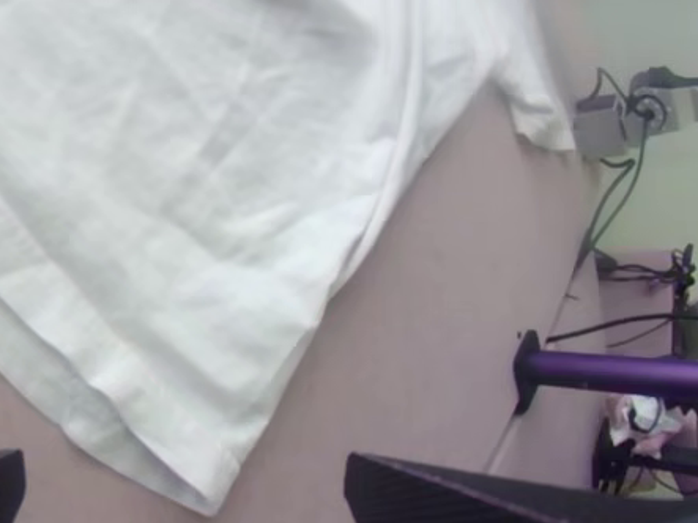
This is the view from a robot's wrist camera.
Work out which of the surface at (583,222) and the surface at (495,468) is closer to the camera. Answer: Going with the surface at (495,468).
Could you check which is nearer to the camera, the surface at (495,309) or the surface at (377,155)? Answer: That would be the surface at (377,155).
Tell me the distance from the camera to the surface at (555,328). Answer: The camera is 19.2 inches from the surface at (555,328).
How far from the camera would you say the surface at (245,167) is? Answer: 8.7 inches.
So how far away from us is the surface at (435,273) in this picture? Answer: 12.8 inches.
